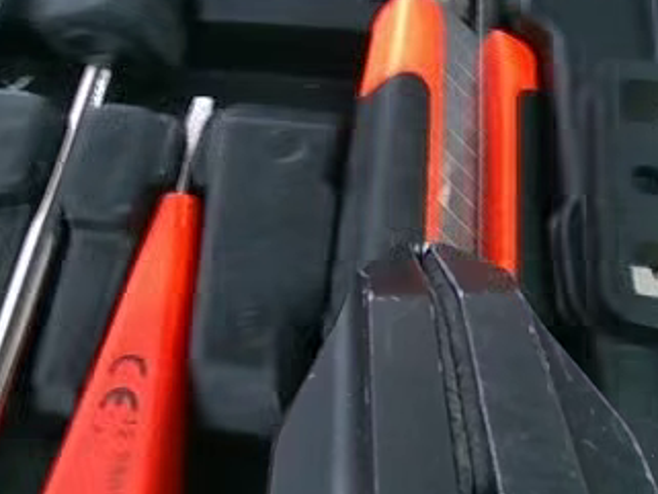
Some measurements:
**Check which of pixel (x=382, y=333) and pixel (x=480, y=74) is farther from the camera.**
pixel (x=480, y=74)

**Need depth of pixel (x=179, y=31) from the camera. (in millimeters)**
142

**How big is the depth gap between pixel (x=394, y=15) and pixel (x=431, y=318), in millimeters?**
57

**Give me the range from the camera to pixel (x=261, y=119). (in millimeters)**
127

